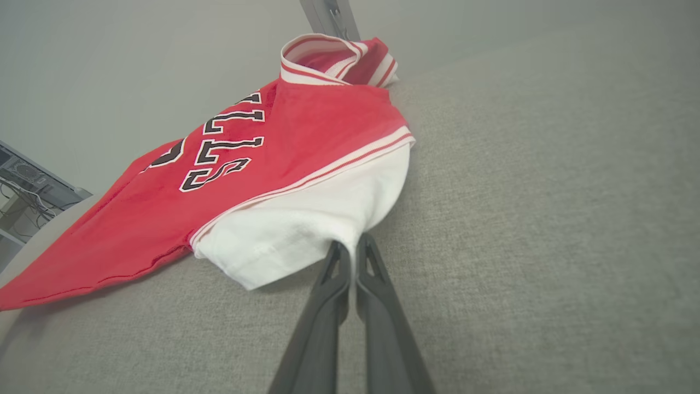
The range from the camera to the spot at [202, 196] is 205 mm.
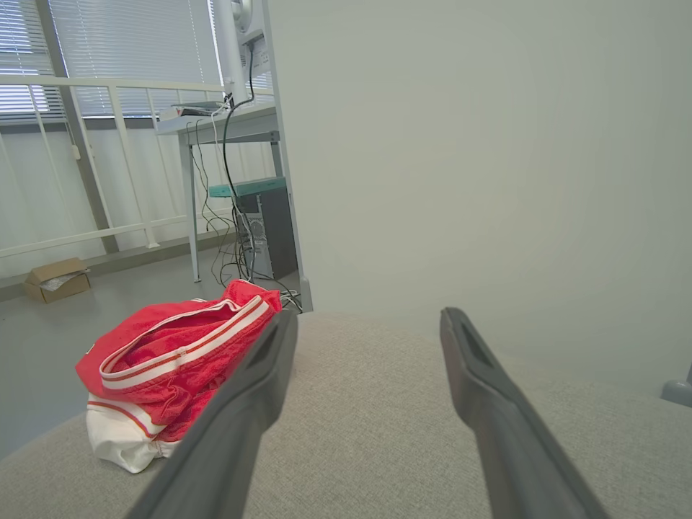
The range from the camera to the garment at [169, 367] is 308 mm.
